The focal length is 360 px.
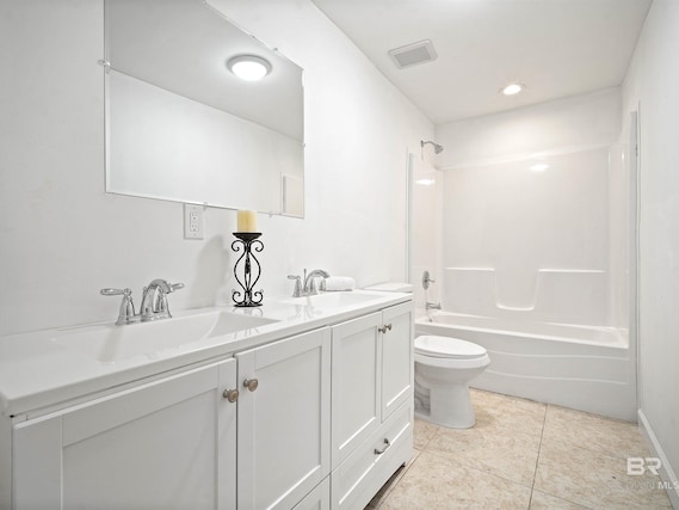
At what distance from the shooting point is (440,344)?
2.47 meters

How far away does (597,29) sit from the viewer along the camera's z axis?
2185 mm

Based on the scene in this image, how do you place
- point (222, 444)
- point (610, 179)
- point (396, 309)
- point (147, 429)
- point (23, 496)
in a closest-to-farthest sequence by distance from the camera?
point (23, 496), point (147, 429), point (222, 444), point (396, 309), point (610, 179)

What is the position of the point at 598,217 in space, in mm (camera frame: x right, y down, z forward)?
(2148, -308, 3078)

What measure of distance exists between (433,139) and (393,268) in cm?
166

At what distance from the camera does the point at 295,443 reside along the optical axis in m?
1.02

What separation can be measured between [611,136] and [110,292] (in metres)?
3.64

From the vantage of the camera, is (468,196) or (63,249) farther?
(468,196)

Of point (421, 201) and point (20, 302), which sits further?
point (421, 201)

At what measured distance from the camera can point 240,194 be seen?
1451 millimetres

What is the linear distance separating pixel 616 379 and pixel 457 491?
1532mm

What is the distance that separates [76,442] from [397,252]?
2450 mm

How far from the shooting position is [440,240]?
12.2ft

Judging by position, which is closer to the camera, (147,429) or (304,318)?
(147,429)

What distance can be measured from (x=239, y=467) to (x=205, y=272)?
2.28ft

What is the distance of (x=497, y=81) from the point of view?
2807 mm

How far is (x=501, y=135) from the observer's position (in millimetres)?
3426

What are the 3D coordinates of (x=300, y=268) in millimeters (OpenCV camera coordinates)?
(-196, 64, 1750)

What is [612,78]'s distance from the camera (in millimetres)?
2805

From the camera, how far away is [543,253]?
3.28m

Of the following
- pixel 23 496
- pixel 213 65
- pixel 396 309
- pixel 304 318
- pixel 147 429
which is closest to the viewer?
pixel 23 496

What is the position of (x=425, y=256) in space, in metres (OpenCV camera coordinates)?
(0.77, 0.01, 3.29)

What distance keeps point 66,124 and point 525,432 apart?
263 centimetres
